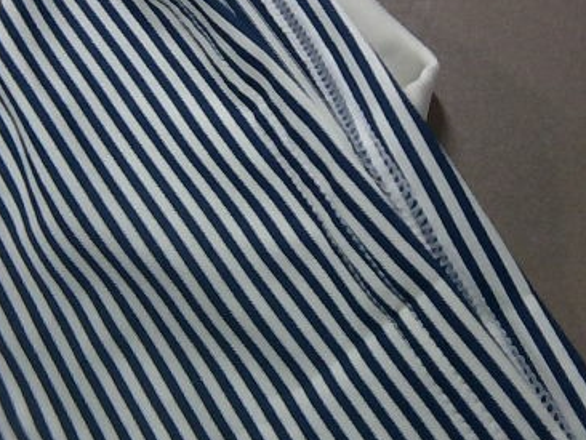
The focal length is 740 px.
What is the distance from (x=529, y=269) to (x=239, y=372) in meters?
0.09

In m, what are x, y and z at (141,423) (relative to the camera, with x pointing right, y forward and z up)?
(-0.042, 0.211, -0.056)

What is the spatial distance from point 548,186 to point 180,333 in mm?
114

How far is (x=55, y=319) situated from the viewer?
0.23 metres

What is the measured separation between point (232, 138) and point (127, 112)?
3.5 cm

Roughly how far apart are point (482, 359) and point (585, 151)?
68 mm

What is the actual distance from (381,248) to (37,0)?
144 mm

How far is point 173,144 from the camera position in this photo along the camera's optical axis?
0.23m

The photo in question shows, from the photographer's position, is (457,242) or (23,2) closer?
(457,242)

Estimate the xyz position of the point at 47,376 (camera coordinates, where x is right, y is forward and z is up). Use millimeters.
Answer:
(-71, 222, -45)

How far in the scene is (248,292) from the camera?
8.34 inches

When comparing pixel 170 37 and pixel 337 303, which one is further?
pixel 170 37

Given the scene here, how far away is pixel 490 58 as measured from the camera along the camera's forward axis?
223 mm

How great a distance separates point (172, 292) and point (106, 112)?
0.199 feet

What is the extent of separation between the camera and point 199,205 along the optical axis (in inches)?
8.68

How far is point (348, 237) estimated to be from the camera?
204mm

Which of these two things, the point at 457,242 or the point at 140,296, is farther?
the point at 140,296

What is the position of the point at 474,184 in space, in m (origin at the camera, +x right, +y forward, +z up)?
(0.053, 0.213, 0.010)

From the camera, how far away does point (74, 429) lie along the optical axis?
0.21m

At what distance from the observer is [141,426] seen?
211mm

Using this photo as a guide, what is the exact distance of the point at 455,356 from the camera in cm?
19.4

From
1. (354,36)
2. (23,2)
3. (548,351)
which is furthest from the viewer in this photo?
(23,2)

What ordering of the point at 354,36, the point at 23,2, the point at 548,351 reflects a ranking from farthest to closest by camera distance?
the point at 23,2
the point at 354,36
the point at 548,351
